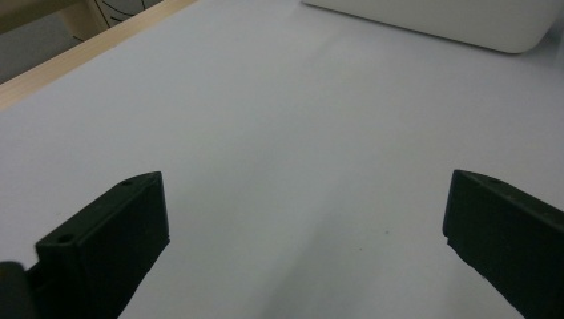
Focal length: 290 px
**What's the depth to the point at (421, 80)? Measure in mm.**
Close to 268 mm.

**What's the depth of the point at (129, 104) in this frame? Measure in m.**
Around 0.273 m.

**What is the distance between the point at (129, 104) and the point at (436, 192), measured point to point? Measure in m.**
Straight line: 0.272 m.

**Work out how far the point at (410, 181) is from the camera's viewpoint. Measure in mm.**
Roughly 200 mm from the viewpoint.

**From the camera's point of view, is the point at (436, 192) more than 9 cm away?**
Yes

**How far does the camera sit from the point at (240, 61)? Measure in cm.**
Roughly 30.7 cm.

